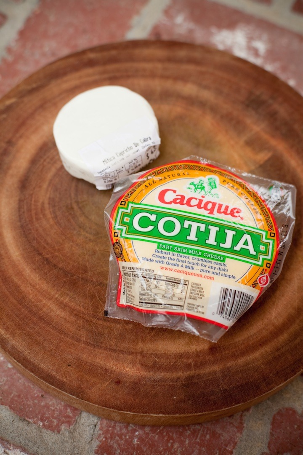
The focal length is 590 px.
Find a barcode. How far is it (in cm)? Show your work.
Location: (233, 303)
Edge pixels: (216, 307), (254, 297)
Apparent size = sqrt((254 - 216)^2 + (307 - 297)^2) = 39 px
True size: about 2.6 cm
Depth = focal length * true size / apparent size = 590 * 2.6 / 39 = 39.3 cm
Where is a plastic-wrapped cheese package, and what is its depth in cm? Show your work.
Location: (195, 245)
Edge pixels: (107, 289), (294, 196)
Apparent size = sqrt((294 - 107)^2 + (289 - 196)^2) = 209 px
True size: about 14.1 cm
Depth = focal length * true size / apparent size = 590 * 14.1 / 209 = 39.8 cm
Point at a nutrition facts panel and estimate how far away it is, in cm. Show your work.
Location: (155, 290)
Edge pixels: (124, 285), (186, 295)
Apparent size = sqrt((186 - 124)^2 + (295 - 285)^2) = 63 px
True size: about 4.1 cm
Depth = focal length * true size / apparent size = 590 * 4.1 / 63 = 38.4 cm
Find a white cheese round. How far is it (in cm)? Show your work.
Location: (96, 123)
Edge pixels: (59, 152), (137, 94)
Apparent size = sqrt((137 - 59)^2 + (152 - 94)^2) = 97 px
True size: about 7.2 cm
Depth = focal length * true size / apparent size = 590 * 7.2 / 97 = 43.8 cm
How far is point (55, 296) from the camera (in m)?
0.407
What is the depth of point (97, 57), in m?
0.489
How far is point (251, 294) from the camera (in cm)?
39.2
